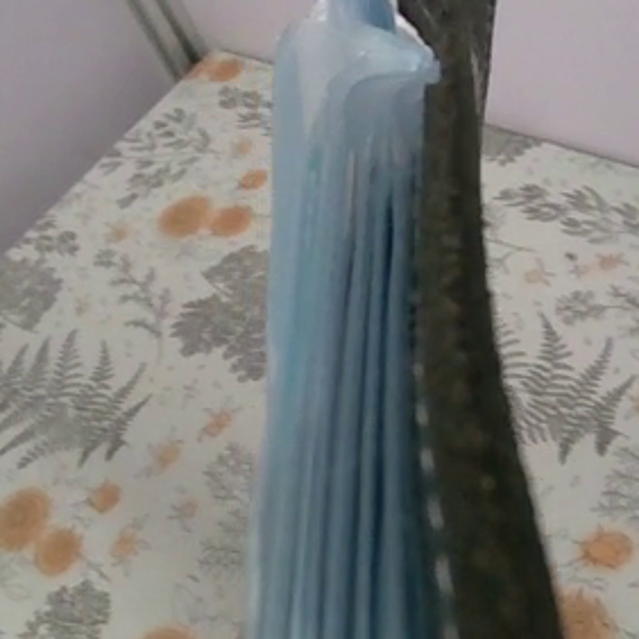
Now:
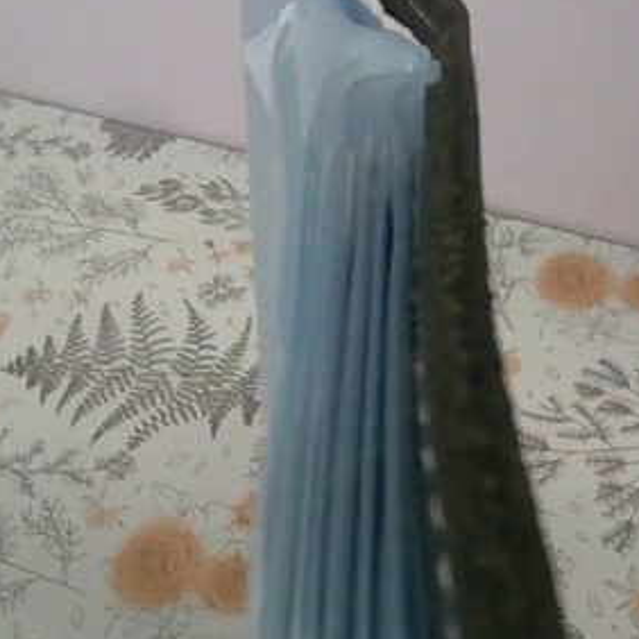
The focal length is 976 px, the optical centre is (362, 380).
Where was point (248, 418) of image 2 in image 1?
[600, 447]
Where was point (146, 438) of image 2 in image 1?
hidden
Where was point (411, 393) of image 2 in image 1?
on the gripper
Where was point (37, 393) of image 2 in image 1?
hidden
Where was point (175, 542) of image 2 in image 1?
hidden
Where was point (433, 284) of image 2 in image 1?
on the gripper
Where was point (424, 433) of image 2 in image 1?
on the gripper
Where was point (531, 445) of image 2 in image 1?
out of view
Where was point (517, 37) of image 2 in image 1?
out of view
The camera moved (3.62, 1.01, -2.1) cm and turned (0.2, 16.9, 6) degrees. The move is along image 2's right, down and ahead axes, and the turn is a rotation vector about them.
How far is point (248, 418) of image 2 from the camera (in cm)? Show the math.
In image 1: (600, 447)
Lens distortion: small
With the camera's turn undone = (600, 447) rotated by (-0.2, -16.9, -6) degrees = (314, 439)
Disparity in x = 314 - 248 = 66 px
Pixels from centre = 314 - 362 = -48 px
Depth = (focal length * move right - pixels from centre * move ahead) / disparity = (976 * 3.62 - (-48) * (-2.1)) / 66 = (3533.12 - 100.8) / 66 = 3432.32 / 66 = 52.0 cm
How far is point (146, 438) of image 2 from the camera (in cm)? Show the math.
In image 1: hidden, so can't triangulate
Depth: about 51.6 cm
